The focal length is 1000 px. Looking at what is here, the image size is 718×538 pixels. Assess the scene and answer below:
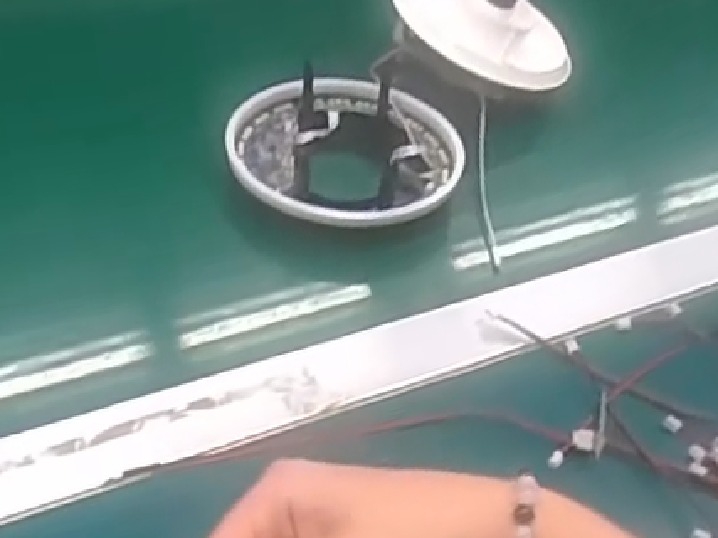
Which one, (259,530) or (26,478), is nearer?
(259,530)

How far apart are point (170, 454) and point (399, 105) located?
27.9 centimetres

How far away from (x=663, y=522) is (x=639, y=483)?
20mm

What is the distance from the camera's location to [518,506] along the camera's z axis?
0.29m

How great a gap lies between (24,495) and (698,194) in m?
0.41

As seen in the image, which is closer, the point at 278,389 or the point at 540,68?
the point at 278,389

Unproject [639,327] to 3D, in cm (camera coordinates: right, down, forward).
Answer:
(14.0, 2.9, 50.6)

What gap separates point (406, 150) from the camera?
22.91 inches

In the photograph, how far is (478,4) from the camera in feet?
2.10

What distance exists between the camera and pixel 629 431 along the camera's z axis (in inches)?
17.84

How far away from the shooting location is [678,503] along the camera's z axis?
431mm

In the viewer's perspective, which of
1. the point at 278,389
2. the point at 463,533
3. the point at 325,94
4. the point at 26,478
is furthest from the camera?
the point at 325,94

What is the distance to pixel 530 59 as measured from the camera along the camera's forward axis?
64.2 centimetres

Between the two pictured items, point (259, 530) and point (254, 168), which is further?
point (254, 168)

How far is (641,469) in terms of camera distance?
442 mm

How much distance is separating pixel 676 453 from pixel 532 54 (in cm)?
29.4

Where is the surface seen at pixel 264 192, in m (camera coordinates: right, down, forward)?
(-0.051, -0.041, 0.540)

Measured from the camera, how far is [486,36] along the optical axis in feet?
2.07

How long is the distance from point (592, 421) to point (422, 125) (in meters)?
0.23

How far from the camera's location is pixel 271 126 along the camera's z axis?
59.1 centimetres

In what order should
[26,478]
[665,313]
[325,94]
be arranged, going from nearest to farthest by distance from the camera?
[26,478], [665,313], [325,94]

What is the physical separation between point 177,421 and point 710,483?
232 millimetres

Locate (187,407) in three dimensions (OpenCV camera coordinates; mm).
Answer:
(-76, 61, 442)
